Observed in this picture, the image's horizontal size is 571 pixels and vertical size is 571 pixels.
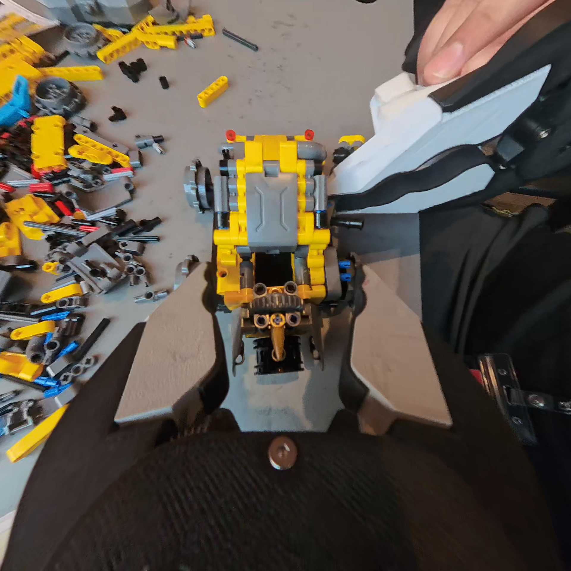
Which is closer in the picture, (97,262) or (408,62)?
(408,62)

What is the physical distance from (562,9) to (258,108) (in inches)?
8.66

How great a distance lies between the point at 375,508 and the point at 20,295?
256 millimetres

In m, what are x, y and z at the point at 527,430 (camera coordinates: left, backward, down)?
(-0.181, -0.180, 0.109)

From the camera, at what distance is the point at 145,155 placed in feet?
0.729

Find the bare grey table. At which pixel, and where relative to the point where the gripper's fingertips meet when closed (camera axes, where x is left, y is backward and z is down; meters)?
(309, 77), offset (-0.026, -0.110, -0.213)

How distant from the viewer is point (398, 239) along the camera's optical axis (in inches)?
8.28

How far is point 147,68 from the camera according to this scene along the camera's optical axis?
0.253 m

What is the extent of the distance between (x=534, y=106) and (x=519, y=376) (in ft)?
0.657

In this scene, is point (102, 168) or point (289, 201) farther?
point (102, 168)

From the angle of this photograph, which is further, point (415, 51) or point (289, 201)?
point (415, 51)

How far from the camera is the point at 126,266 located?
0.612ft

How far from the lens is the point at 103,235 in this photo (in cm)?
18.9

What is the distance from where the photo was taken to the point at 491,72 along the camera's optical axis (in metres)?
0.094

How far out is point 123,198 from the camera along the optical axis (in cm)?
20.4

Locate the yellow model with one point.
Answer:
(271, 216)

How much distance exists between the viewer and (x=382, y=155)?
118 millimetres

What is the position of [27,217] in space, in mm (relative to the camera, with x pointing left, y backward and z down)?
(206, -191, -54)

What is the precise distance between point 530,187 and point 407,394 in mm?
356
